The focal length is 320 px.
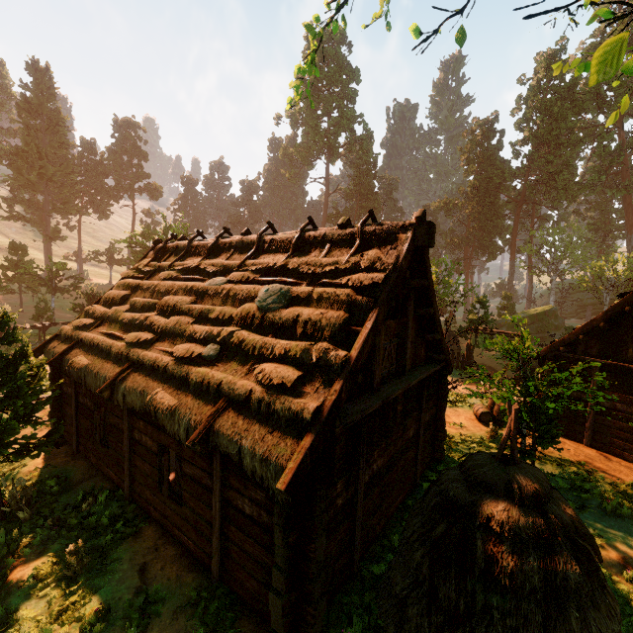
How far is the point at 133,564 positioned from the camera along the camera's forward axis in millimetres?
6883

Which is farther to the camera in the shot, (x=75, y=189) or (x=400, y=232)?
(x=75, y=189)

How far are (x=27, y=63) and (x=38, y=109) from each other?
20.3 feet

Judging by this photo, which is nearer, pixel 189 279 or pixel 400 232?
pixel 400 232

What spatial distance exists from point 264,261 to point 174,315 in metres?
3.21

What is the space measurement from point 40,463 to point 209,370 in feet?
29.3

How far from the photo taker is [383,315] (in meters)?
6.45

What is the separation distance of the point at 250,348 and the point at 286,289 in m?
1.72

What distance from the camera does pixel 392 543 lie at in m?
7.69

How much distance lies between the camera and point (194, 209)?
67562 mm

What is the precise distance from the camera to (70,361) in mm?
9773

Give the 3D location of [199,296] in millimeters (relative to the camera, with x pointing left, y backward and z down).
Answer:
(3576, -9656, -619)

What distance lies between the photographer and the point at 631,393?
12.1 metres

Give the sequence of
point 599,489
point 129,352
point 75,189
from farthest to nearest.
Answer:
point 75,189 → point 599,489 → point 129,352

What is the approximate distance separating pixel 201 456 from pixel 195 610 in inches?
104

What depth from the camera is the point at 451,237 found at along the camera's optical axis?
5938cm

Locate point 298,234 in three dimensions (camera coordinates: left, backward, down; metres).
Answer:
(0.53, -9.23, -2.38)

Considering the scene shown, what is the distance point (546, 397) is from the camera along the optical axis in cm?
1038

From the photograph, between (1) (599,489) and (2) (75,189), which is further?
(2) (75,189)

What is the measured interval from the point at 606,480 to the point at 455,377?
13.3 meters

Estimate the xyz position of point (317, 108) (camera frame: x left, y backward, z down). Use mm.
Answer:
(-292, -62219, -40928)

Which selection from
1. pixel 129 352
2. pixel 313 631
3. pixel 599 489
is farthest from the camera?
pixel 599 489

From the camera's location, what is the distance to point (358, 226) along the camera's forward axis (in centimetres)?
823
